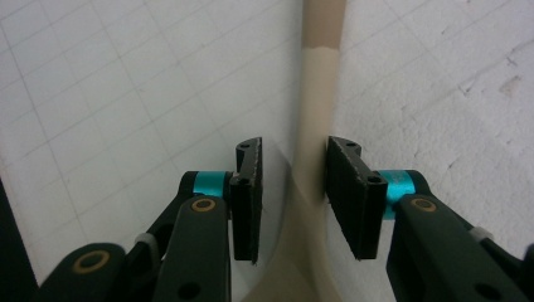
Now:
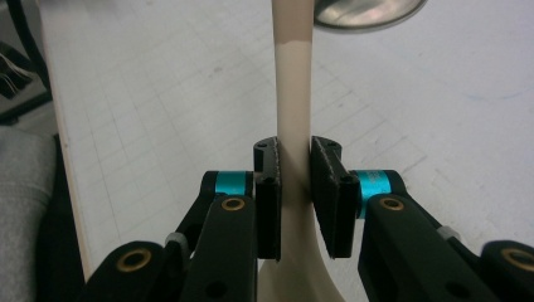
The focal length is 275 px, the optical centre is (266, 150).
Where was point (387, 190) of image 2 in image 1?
on the gripper
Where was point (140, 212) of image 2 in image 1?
[79, 103]
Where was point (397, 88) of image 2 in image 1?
out of view
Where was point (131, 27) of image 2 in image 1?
out of view
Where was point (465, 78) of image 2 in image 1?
out of view
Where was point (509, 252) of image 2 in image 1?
on the gripper
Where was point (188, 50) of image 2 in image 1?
out of view
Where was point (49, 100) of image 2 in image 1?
out of view
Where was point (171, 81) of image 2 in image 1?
out of view
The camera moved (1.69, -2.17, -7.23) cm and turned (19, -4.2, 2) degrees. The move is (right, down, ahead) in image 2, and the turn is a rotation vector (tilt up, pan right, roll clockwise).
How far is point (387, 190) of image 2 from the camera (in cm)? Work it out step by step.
Match in image 1: it moves with the camera, so can't triangulate
Depth by eye ≈ 7.7 cm
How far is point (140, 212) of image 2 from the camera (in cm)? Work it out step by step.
Match in image 1: (79, 103)
Lens distortion: small
With the camera's turn undone = (79, 103) rotated by (-19, 4.2, -2) degrees = (107, 201)
Shift in x = 107 − 140 = -33 px
Pixels from centre = 107 − 266 = -159 px
Depth = (focal length × move right − pixels from centre × move ahead) ÷ shift = (275 × 1.69 − (-159) × (-7.23)) ÷ (-33) = (464.75 − 1149.57) ÷ (-33) = -684.82 ÷ (-33) = 20.8 cm
